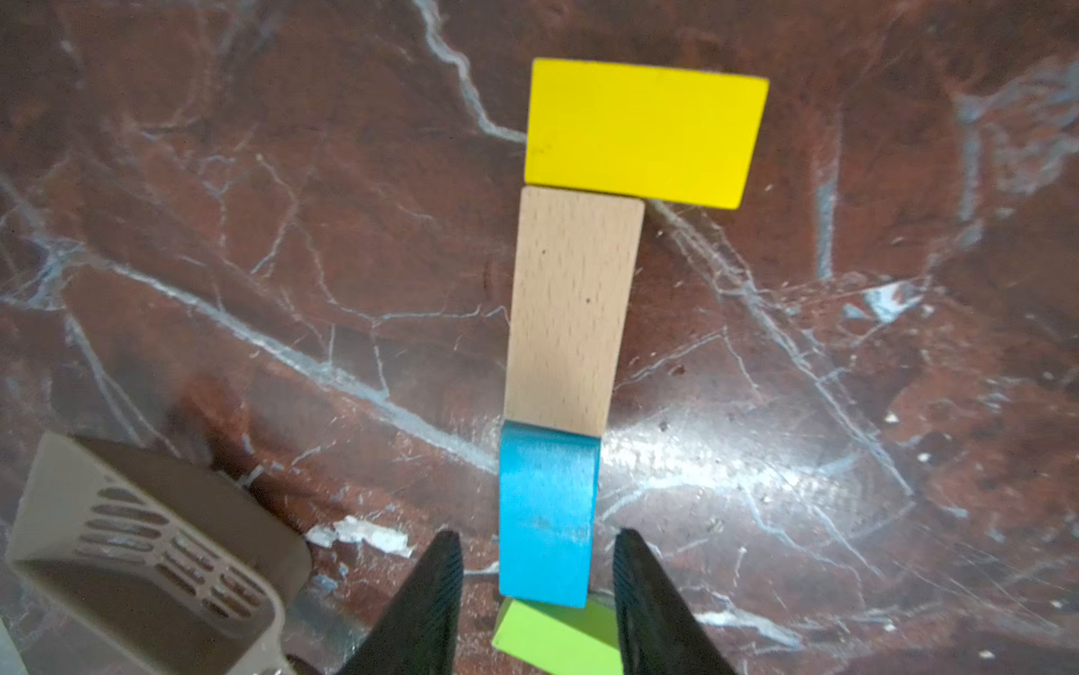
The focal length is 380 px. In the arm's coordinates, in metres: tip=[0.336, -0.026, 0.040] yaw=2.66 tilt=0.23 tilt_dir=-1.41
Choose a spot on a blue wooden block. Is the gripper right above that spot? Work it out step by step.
Blue wooden block: at (548, 465)
Going straight down, the gripper lands at: (546, 497)
Offset right in the image ≈ 0.000 m
Offset up in the image ≈ 0.010 m
Image right, in the arm's axes = (cos(yaw), sin(yaw)) = (cos(2.66), sin(2.66)) = (-0.886, 0.463)
Image up, in the arm's axes = (-sin(yaw), cos(yaw)) = (-0.463, -0.886)
Move = offset right × image right + offset up × image up = 0.000 × (-0.886, 0.463) + 0.010 × (-0.463, -0.886) = (-0.005, -0.009) m
Target = tip + move = (0.336, -0.026) + (-0.005, -0.009) = (0.331, -0.035) m
Length of the move = √((-0.005)² + (-0.009)²) = 0.010 m
Lined up (within 0.02 m)? 0.010 < 0.02, so yes
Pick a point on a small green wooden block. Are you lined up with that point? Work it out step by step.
Small green wooden block: at (560, 638)
Going straight down, the gripper lands at: (546, 497)
Offset right in the image ≈ 0.004 m
Offset up in the image ≈ -0.058 m
Image right, in the arm's axes = (cos(yaw), sin(yaw)) = (cos(2.66), sin(2.66)) = (-0.886, 0.463)
Image up, in the arm's axes = (-sin(yaw), cos(yaw)) = (-0.463, -0.886)
Move = offset right × image right + offset up × image up = 0.004 × (-0.886, 0.463) + (-0.058) × (-0.463, -0.886) = (0.023, 0.053) m
Target = tip + move = (0.336, -0.026) + (0.023, 0.053) = (0.359, 0.027) m
Length of the move = √(0.023² + 0.053²) = 0.058 m
Lined up (within 0.02 m)? 0.058 ≥ 0.02, so no
